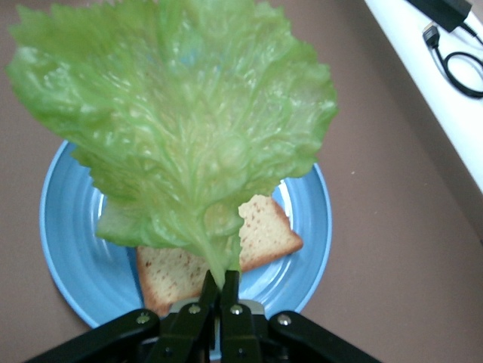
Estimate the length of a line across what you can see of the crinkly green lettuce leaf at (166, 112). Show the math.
Real size ≈ 12.5 cm
Edge pixels: (16, 51), (308, 171)
Size in pixels = sqrt((308 - 16)^2 + (171 - 51)^2) = 316 px
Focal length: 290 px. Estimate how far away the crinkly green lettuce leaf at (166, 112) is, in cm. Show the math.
Depth = focal length * real size / size in pixels = 290 * 12.5 / 316 = 11.5 cm
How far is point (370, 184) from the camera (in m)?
0.292
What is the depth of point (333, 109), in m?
0.135
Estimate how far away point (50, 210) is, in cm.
18.0
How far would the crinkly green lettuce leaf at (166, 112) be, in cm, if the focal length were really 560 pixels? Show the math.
Depth = focal length * real size / size in pixels = 560 * 12.5 / 316 = 22.2 cm
